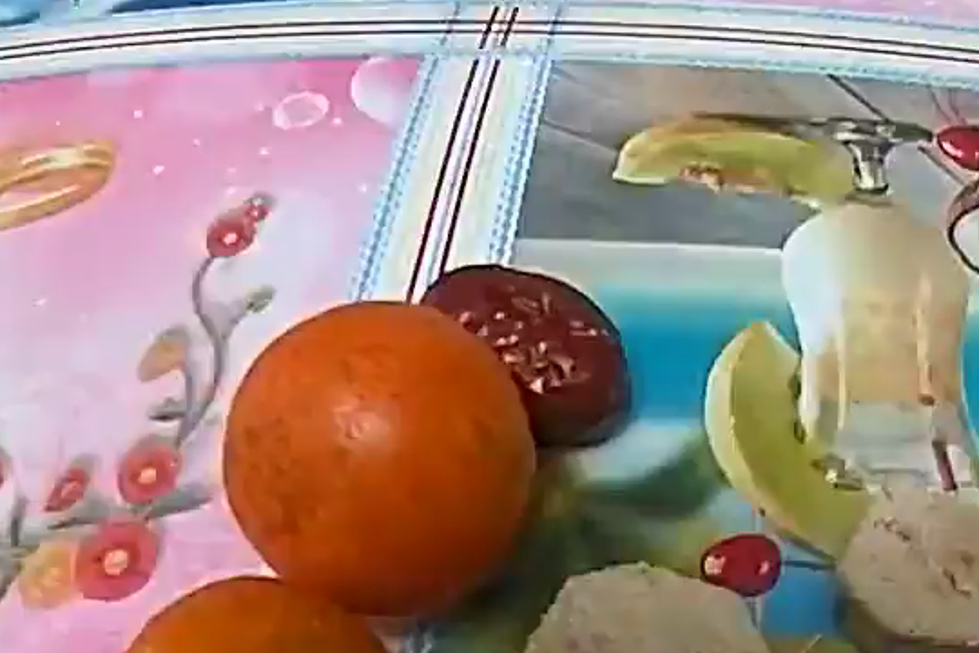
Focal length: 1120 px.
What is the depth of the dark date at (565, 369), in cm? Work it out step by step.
Physical size: about 2.7 cm
Edges: (479, 265), (614, 429)
Size in pixels = sqrt((614 - 479)^2 + (429 - 265)^2) = 212 px
Depth = focal length * physical size / size in pixels = 1120 * 2.7 / 212 = 14.3 cm
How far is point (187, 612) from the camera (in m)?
0.096
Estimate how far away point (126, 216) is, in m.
0.167
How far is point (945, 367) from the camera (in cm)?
14.8
